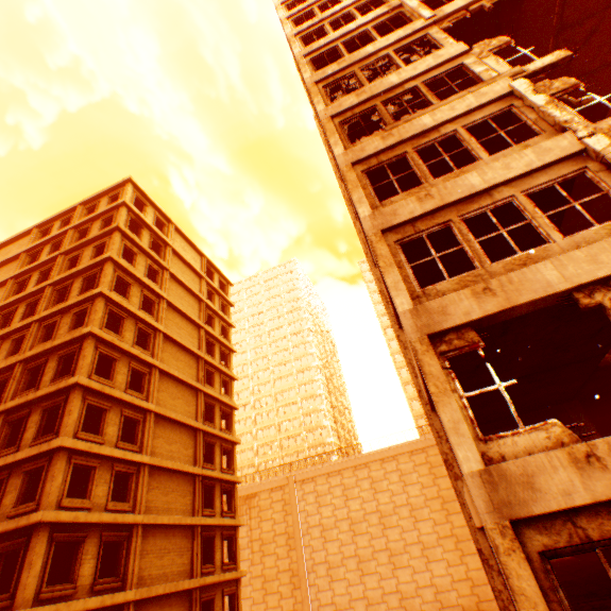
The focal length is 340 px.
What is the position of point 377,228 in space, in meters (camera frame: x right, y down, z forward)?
(1.75, -1.86, 8.23)

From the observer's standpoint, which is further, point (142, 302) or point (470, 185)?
point (142, 302)

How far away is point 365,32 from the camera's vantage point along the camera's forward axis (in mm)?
14593

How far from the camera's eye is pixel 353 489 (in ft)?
152

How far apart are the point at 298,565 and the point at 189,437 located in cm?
3198

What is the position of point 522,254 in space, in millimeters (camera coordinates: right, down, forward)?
(4275, -1006, 6659)

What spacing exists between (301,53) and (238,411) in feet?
214

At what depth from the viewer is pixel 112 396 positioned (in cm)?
1897

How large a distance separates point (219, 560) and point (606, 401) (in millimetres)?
23952

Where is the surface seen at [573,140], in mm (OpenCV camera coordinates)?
(5921, -3644, 7434)

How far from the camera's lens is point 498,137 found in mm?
10359

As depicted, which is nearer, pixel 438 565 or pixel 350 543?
pixel 438 565

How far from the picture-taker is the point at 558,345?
28.2ft

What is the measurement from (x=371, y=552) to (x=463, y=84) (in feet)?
159

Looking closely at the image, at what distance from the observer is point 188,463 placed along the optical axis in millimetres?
23137

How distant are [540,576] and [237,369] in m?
74.3

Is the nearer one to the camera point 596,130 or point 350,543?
point 596,130

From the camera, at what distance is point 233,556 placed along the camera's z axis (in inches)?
948

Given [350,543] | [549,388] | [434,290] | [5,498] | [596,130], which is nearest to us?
[434,290]

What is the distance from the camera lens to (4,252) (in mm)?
30559

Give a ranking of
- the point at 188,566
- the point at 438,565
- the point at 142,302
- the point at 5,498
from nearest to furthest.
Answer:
the point at 5,498
the point at 188,566
the point at 142,302
the point at 438,565

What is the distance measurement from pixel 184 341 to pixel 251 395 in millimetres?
46243

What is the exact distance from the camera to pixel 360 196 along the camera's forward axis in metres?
9.07
